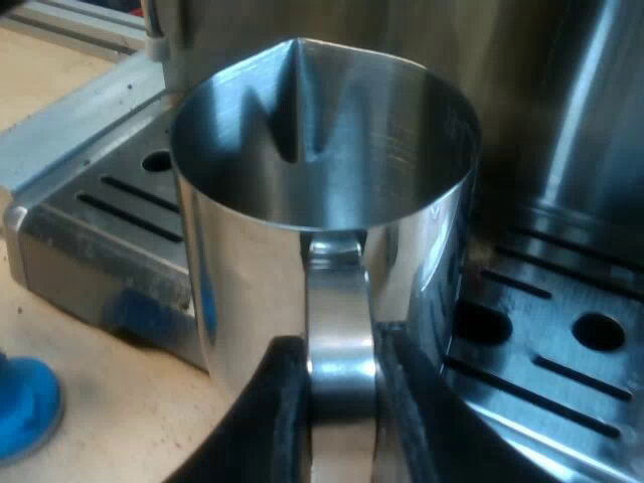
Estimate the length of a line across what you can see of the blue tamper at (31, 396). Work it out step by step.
Actual size ≈ 4.4 cm
Edges: (31, 357), (31, 450)
Apparent size = 450 - 357 = 93 px
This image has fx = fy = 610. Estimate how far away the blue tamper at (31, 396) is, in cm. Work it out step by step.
Distance from the camera = focal length · actual size / apparent size = 610 · 4.4 / 93 = 28.9 cm
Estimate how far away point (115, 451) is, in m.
0.269
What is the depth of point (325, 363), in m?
0.103
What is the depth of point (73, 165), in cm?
33.1
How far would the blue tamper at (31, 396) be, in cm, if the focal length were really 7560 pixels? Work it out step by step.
Distance from the camera = focal length · actual size / apparent size = 7560 · 4.4 / 93 = 357.7 cm
